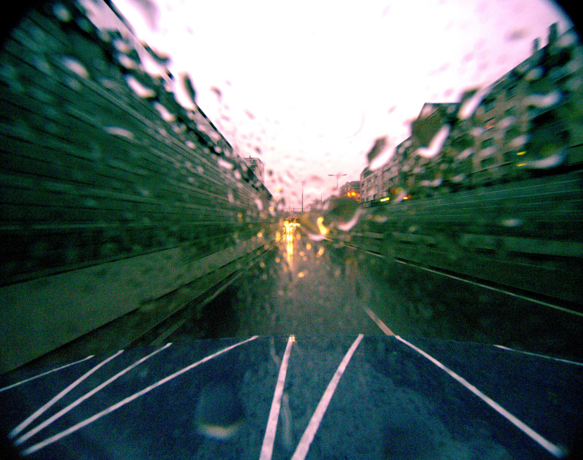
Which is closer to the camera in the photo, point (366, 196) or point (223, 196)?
point (223, 196)

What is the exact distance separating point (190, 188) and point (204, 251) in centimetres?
201

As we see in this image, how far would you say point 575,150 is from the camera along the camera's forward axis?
2071cm

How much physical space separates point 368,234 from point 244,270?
34.0 meters

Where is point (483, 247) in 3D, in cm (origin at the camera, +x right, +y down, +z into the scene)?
(1404, 112, 1509)

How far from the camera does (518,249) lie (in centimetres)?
1272

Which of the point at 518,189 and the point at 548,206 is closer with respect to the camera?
the point at 548,206

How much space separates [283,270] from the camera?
851 centimetres

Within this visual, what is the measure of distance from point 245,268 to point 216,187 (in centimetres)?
372

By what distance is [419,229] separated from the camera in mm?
22776

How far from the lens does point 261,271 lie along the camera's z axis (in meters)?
8.42

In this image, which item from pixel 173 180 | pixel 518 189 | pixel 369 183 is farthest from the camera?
pixel 369 183

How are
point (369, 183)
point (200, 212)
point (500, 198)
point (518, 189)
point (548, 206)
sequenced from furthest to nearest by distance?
point (369, 183), point (500, 198), point (518, 189), point (548, 206), point (200, 212)

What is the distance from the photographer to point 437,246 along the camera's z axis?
19.8 metres

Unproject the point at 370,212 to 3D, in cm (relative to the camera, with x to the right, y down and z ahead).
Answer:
(1430, -362, 3746)

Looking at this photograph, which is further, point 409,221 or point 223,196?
point 409,221

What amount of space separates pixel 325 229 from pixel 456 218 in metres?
20.2

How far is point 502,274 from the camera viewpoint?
533 inches

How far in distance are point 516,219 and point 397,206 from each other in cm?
1503

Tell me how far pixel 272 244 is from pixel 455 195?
679 inches

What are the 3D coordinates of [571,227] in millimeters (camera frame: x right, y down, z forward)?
(14025, -233, 10312)

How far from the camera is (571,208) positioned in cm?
1029

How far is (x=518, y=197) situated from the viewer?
1271 cm
